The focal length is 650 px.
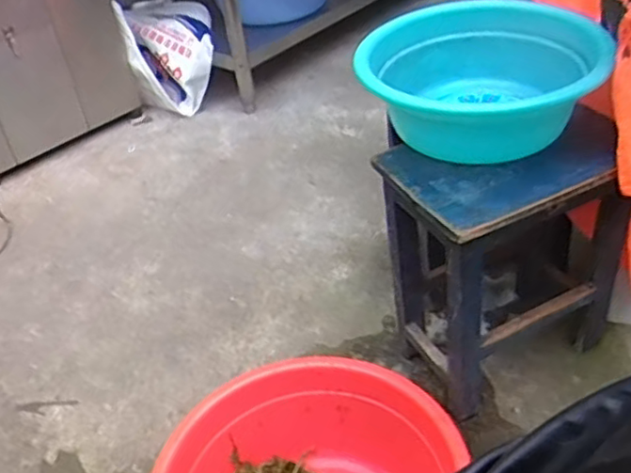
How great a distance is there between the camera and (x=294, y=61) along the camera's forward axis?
7.183 ft

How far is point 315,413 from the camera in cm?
99.8

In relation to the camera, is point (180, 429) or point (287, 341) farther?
point (287, 341)

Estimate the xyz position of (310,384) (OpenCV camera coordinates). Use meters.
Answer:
(-0.007, 0.220, 0.967)

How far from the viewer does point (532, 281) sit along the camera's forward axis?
124.1 cm

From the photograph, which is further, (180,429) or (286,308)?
(286,308)

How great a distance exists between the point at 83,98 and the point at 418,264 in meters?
1.27

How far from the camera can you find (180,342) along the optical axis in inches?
49.51

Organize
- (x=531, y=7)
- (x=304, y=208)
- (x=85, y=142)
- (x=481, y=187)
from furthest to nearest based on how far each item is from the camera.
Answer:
(x=85, y=142), (x=304, y=208), (x=531, y=7), (x=481, y=187)

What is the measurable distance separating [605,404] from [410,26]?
766 mm

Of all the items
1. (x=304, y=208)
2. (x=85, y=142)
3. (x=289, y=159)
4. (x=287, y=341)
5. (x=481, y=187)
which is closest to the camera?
(x=481, y=187)

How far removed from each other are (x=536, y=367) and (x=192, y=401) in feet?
1.97

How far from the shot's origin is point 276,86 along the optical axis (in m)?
2.10

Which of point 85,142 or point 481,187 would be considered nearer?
point 481,187

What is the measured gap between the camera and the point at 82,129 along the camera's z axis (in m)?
1.92

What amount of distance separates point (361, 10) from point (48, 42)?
1.01 meters

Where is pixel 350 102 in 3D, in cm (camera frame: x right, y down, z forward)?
(10.7, -41.3, 199.1)

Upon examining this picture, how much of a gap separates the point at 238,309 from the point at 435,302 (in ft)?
1.29

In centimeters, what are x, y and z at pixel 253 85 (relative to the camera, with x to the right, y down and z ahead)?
(-19.2, -46.9, 200.8)

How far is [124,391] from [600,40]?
0.99 meters

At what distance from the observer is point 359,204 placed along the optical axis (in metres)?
1.53

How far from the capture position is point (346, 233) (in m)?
1.47

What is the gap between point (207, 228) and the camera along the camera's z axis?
1552 millimetres
